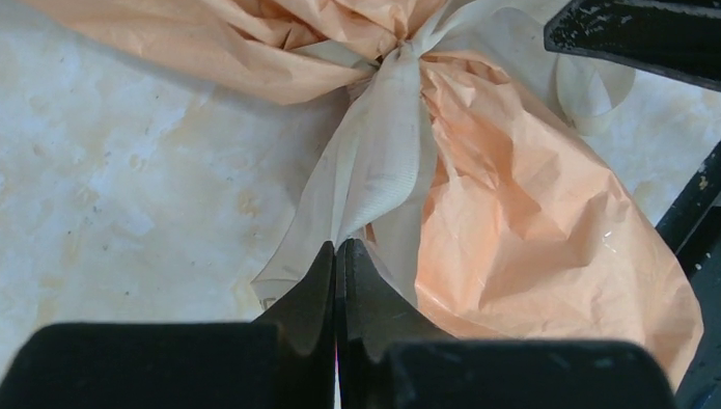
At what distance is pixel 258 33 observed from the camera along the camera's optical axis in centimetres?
18.8

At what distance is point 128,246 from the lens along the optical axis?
223 millimetres

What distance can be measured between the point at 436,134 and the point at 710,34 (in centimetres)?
10.3

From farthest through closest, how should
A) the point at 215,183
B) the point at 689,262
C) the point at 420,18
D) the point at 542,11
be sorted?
1. the point at 689,262
2. the point at 542,11
3. the point at 215,183
4. the point at 420,18

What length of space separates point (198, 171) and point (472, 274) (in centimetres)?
14.7

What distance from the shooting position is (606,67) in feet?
0.87

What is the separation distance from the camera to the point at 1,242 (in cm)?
21.0

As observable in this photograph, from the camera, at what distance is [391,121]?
14.8 cm

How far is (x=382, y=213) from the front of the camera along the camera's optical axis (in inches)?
5.58

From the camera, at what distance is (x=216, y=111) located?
0.742 feet

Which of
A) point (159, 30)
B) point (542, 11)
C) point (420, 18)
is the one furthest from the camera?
point (542, 11)

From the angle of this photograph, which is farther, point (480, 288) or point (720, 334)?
point (720, 334)

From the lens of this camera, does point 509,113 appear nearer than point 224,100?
Yes

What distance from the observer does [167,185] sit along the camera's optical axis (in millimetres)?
224

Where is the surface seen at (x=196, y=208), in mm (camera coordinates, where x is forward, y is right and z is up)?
(229, -85, -2)

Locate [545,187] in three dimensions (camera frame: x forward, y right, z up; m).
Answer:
(0.211, 0.086, 0.008)

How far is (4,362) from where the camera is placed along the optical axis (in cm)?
21.6

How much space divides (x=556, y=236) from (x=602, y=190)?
29 mm

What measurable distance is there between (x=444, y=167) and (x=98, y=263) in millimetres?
178

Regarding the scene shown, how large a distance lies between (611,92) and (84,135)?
29.3 cm

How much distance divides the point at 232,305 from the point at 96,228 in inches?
3.10

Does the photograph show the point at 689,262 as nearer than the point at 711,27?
No

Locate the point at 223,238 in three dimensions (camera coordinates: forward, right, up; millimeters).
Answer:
(233, -72, -18)
